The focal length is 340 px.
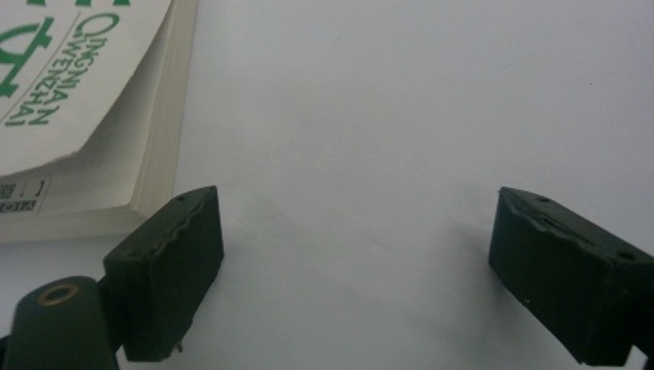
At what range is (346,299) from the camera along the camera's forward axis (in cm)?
9.7

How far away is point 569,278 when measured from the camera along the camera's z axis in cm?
6.6

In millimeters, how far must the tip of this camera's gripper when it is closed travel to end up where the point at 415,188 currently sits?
23

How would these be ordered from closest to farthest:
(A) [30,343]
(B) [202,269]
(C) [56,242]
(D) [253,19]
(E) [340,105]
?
1. (A) [30,343]
2. (B) [202,269]
3. (C) [56,242]
4. (E) [340,105]
5. (D) [253,19]

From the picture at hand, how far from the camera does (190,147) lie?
12.0cm

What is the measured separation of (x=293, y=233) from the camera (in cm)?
10.6

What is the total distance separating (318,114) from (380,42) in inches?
1.95

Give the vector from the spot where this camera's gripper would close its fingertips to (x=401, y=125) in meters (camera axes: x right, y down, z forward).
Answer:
(0.020, -0.031, 0.015)

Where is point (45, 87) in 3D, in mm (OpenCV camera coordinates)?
(-82, -29, 97)

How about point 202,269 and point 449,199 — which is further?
point 449,199

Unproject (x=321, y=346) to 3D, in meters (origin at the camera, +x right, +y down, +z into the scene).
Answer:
(-0.001, 0.044, 0.091)

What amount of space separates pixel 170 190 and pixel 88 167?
2.5 centimetres

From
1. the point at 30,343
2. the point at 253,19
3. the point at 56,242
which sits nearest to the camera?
the point at 30,343

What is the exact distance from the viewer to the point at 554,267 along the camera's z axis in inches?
2.72

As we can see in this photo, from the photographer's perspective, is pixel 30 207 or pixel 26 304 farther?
pixel 30 207

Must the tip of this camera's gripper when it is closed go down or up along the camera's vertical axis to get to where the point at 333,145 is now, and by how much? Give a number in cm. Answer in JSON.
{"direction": "up", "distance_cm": 2.3}

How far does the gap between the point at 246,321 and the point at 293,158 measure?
0.182 ft

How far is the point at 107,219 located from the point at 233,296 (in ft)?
0.137

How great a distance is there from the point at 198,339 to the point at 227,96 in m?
0.088

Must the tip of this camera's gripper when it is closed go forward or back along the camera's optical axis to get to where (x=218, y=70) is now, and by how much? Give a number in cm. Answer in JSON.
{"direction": "forward", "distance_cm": 2.6}

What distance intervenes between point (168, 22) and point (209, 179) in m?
0.058

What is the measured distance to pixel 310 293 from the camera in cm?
9.8

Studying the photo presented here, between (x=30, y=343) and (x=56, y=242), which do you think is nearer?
(x=30, y=343)

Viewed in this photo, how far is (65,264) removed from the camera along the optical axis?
0.099 metres

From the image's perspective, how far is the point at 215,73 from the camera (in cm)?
13.7

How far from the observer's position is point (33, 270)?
0.324 feet

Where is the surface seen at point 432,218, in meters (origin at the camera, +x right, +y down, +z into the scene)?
(0.035, 0.011, 0.110)
